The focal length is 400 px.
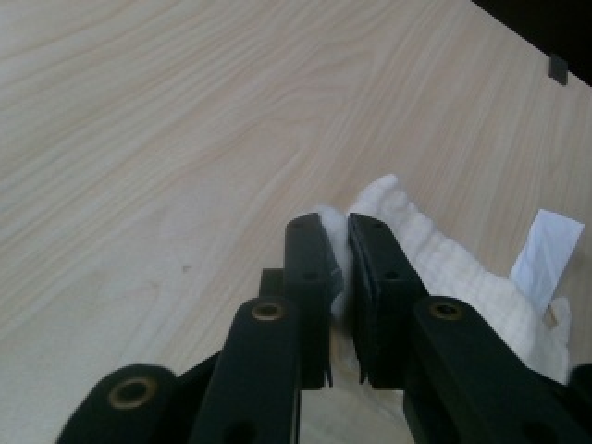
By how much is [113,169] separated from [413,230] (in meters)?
0.16

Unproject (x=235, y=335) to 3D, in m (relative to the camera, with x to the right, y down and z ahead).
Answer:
(-0.010, 0.018, 0.065)

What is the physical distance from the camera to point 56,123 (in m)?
0.19

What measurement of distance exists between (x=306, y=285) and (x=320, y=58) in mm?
242

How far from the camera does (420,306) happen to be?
0.237 ft

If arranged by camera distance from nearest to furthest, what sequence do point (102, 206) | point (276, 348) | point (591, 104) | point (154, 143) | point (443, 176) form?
point (276, 348) → point (102, 206) → point (154, 143) → point (443, 176) → point (591, 104)

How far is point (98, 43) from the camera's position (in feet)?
0.73

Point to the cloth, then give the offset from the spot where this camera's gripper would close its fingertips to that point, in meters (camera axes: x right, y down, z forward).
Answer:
(459, 269), offset (0.079, 0.018, 0.105)

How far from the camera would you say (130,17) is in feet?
0.79

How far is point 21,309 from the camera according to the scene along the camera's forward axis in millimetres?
149

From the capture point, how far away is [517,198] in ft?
0.93

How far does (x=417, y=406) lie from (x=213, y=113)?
0.19 meters

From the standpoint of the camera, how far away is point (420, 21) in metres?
0.36

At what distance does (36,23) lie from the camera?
215 mm

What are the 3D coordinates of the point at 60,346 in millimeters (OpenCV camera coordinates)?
(-87, 46, 148)

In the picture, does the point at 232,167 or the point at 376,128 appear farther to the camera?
the point at 376,128

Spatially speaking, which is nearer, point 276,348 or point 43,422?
point 276,348

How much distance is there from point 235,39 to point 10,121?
14.2cm
